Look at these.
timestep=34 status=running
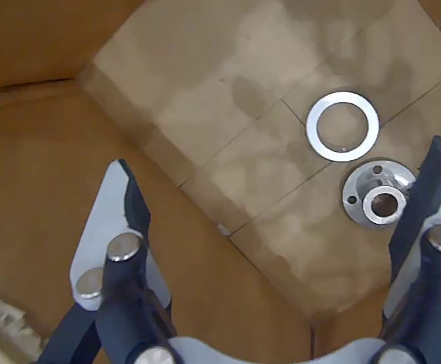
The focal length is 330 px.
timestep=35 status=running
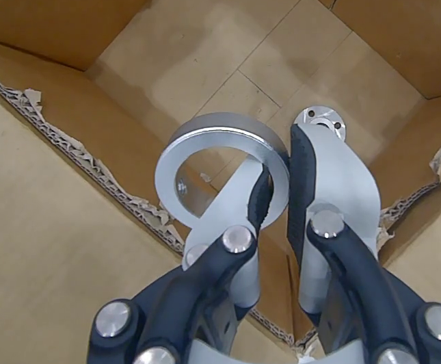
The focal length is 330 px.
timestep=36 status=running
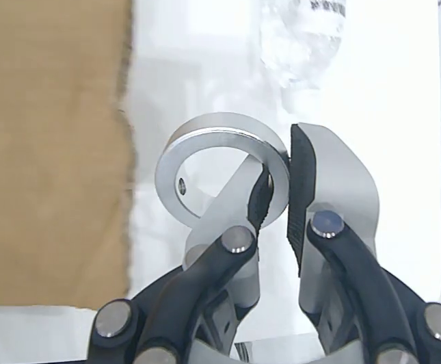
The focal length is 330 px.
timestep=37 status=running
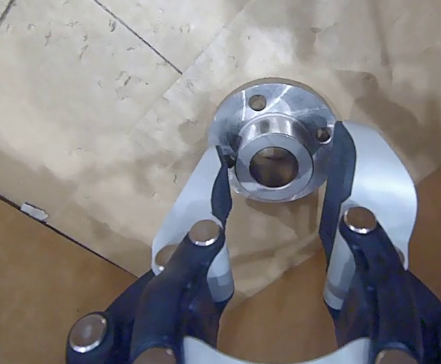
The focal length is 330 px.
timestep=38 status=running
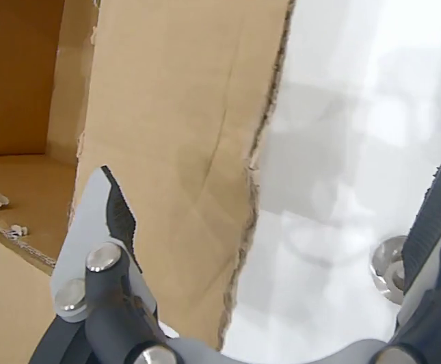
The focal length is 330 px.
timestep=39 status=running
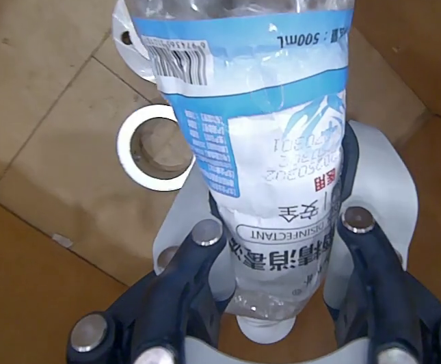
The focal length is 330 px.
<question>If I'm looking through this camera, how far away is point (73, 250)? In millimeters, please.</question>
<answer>244 mm</answer>
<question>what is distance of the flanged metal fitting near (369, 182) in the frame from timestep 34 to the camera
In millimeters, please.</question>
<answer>237 mm</answer>
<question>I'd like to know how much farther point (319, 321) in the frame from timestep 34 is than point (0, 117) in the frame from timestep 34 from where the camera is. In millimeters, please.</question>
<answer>94 mm</answer>
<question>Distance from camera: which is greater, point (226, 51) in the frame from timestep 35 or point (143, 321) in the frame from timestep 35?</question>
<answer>Point (226, 51) in the frame from timestep 35</answer>
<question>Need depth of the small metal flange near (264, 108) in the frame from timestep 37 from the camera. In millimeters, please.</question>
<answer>134 mm</answer>
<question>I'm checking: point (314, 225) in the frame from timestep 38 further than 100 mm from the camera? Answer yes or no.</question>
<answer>Yes</answer>
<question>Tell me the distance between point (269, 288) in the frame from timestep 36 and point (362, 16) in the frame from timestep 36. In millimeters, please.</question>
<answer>286 mm</answer>
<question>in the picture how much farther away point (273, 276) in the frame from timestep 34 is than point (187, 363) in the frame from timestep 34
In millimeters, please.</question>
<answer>228 mm</answer>
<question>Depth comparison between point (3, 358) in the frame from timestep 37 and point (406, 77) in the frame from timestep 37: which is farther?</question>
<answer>Point (3, 358) in the frame from timestep 37</answer>
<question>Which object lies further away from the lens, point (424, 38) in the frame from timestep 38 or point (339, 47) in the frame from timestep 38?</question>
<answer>Point (339, 47) in the frame from timestep 38</answer>
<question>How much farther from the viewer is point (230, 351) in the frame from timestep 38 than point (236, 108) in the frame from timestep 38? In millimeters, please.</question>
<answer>228 mm</answer>
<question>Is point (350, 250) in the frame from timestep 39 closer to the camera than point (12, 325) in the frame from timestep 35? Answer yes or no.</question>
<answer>Yes</answer>
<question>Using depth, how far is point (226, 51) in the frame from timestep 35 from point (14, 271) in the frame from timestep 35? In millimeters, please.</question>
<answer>249 mm</answer>
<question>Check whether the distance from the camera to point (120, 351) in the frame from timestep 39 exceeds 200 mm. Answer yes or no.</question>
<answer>No</answer>
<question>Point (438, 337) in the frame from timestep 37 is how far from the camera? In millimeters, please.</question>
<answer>66 mm</answer>
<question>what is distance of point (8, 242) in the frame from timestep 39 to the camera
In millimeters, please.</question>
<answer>222 mm</answer>
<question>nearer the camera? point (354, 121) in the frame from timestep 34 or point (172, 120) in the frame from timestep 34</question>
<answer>Point (354, 121) in the frame from timestep 34</answer>
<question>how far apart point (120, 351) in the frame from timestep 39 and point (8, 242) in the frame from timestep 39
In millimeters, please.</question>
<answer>180 mm</answer>
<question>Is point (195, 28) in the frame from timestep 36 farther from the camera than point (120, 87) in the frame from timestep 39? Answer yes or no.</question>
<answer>Yes</answer>
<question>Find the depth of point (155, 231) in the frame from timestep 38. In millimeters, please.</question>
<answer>187 mm</answer>
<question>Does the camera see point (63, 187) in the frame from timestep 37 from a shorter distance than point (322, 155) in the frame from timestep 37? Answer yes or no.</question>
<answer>No</answer>
